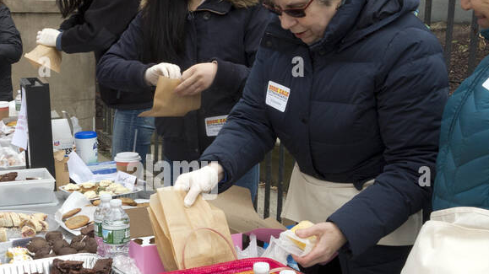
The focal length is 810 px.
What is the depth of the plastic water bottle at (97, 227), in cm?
305.1
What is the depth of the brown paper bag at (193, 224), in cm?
276.4
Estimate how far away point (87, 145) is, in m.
4.480
